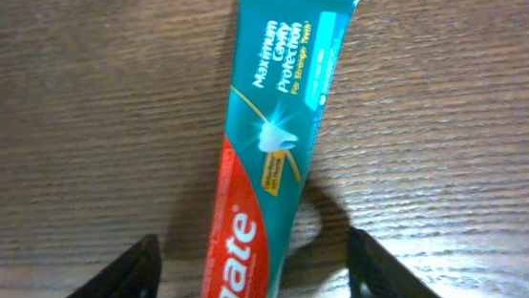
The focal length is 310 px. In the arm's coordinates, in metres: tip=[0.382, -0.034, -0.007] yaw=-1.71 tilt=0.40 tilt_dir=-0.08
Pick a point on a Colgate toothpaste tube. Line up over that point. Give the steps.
Colgate toothpaste tube: pixel (298, 5)
Going straight down, the gripper lands at: (241, 251)
Gap right in the image ≈ 0.017 m
Gap up in the image ≈ 0.073 m
Image right, in the arm's axes = (cos(yaw), sin(yaw)) = (cos(-1.71), sin(-1.71)) = (-0.139, -0.990)
Image up, in the arm's axes = (-sin(yaw), cos(yaw)) = (0.990, -0.139)
Move = gap right · image right + gap up · image up = 0.017 · (-0.139, -0.990) + 0.073 · (0.990, -0.139) = (0.070, -0.027) m
Goal = tip + move = (0.382, -0.034) + (0.070, -0.027) = (0.452, -0.061) m
Length of the move = √(0.070² + (-0.027)²) = 0.075 m
Lined up before the move (within 0.02 m)? 0.075 ≥ 0.02, so no
